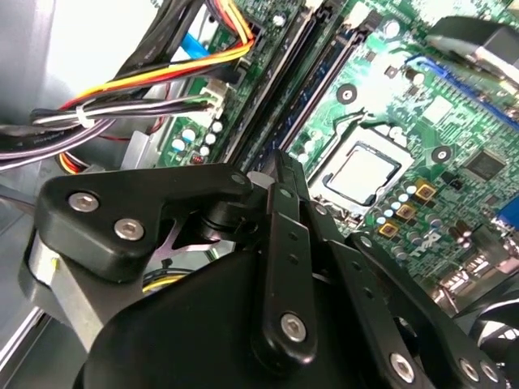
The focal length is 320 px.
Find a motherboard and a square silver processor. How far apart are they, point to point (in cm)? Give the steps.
Motherboard: pixel (393, 105), depth: about 18.7 cm
Square silver processor: pixel (365, 166), depth: about 20.3 cm
Offset in the image plane: about 3.6 cm
Depth offset = 20.3 - 18.7 = 1.6 cm
Total distance = sqrt(offset in the image plane^2 + depth offset^2) = sqrt(3.6^2 + 1.6^2) = 3.9 cm
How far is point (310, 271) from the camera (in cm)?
8.1
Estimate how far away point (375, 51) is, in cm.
17.2
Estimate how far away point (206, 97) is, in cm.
16.1
